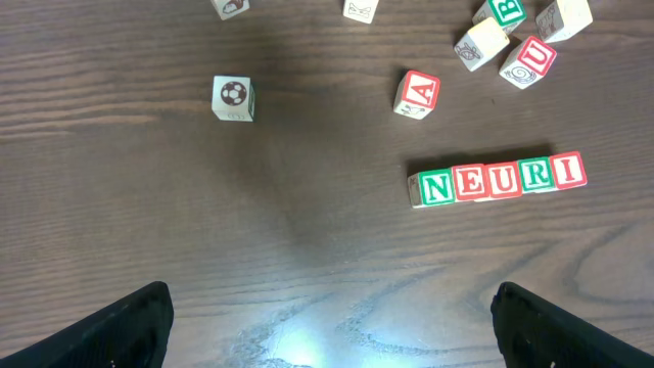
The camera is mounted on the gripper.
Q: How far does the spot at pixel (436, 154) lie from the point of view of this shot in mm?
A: It's about 319 millimetres away.
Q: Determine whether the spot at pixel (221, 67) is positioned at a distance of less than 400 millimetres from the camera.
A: Yes.
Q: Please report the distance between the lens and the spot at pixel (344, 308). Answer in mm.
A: Somewhere near 296 millimetres.
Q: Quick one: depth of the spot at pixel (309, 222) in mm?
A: Around 302 millimetres.
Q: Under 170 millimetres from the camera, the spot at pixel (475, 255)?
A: No.
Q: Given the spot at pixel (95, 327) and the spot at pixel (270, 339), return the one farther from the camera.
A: The spot at pixel (270, 339) lies farther out.
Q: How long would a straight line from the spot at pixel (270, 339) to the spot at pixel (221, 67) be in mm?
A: It's about 251 millimetres.
